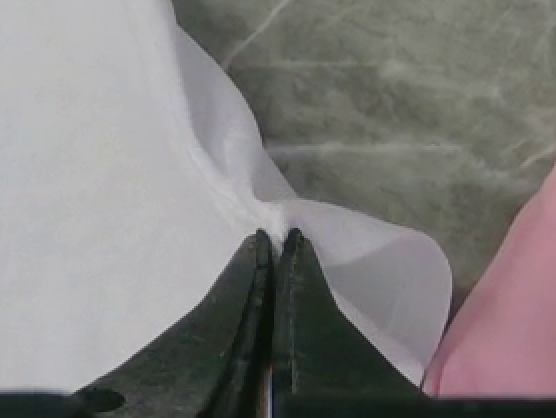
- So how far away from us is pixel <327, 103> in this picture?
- 26.9 centimeters
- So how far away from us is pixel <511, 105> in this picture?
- 26.6 centimeters
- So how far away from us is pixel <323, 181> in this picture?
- 26.9 centimeters
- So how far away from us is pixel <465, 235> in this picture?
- 26.7 centimeters
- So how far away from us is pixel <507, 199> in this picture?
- 26.7 centimeters
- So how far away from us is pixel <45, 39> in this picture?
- 27.2 centimeters
